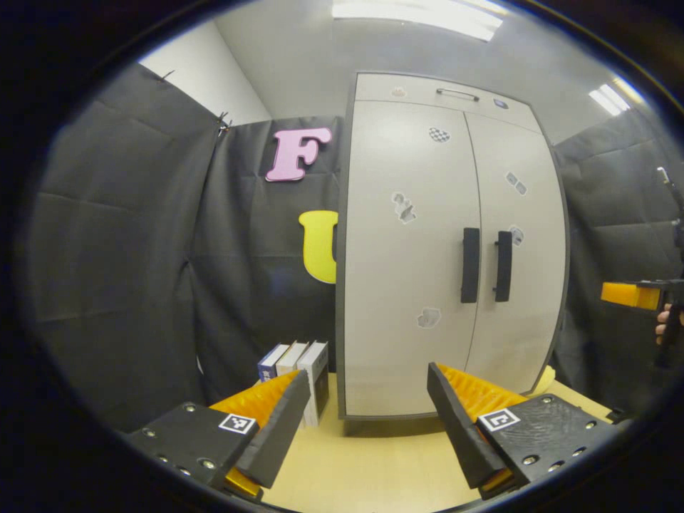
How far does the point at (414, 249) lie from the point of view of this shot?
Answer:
38.8 cm
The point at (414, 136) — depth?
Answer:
38.8 cm
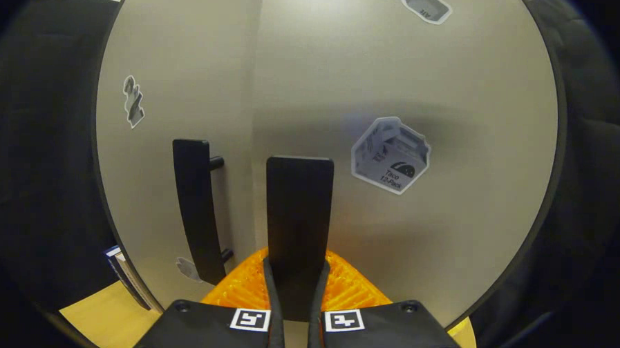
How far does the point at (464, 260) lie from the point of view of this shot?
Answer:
12.7 cm
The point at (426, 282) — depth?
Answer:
13.8 cm
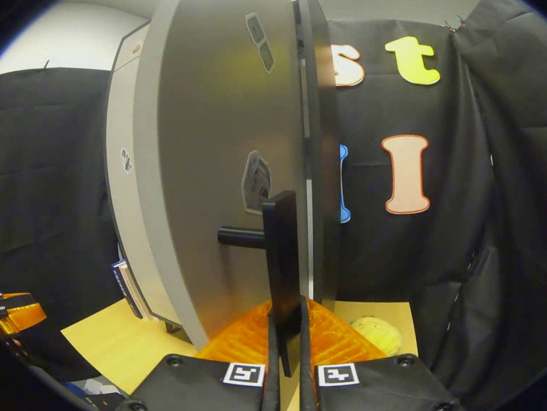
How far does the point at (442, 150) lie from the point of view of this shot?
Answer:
62.4 cm
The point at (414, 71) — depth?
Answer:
59.2 cm
